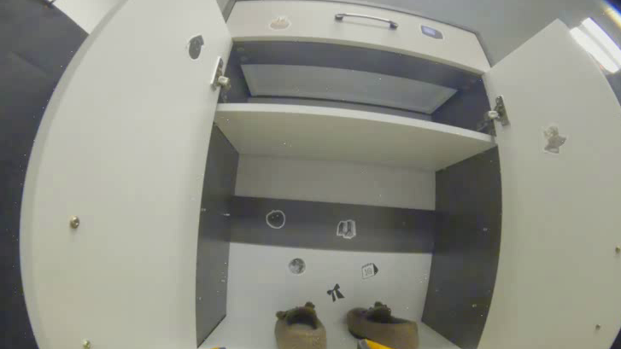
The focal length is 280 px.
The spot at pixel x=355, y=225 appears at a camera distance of 0.557 meters.
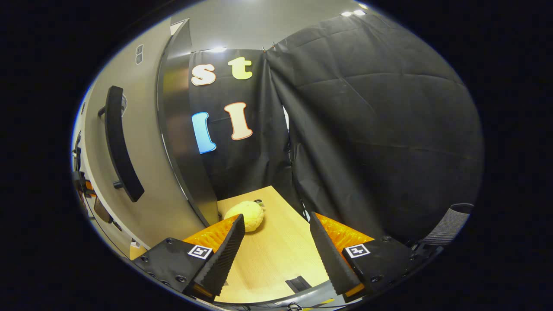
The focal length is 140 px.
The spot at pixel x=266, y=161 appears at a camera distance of 1.077 meters.
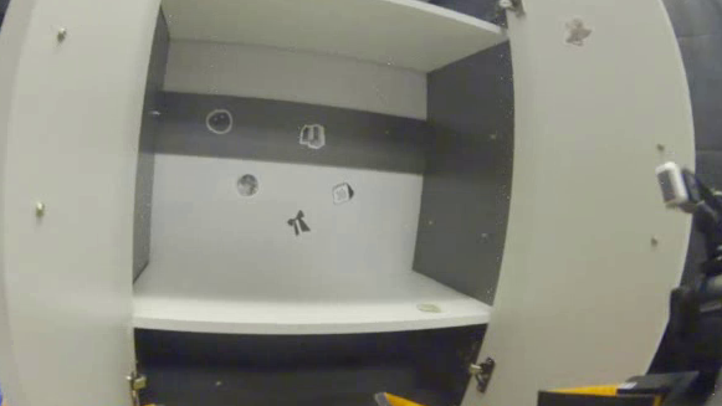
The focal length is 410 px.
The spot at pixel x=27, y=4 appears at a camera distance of 0.102 meters.
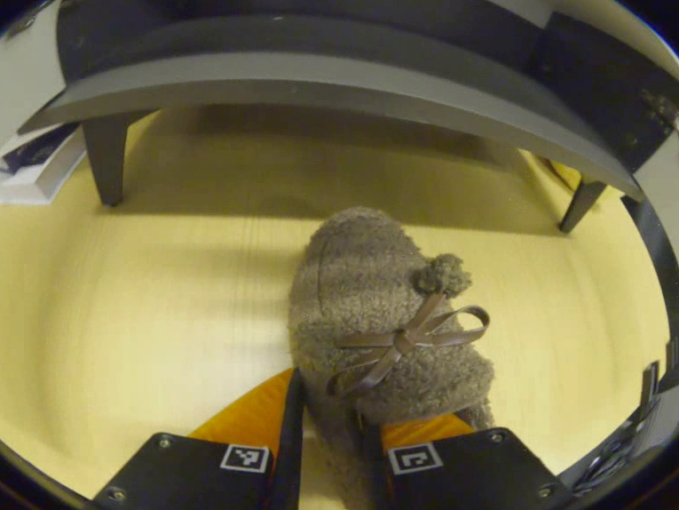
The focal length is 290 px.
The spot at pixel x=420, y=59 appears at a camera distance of 0.123 meters.
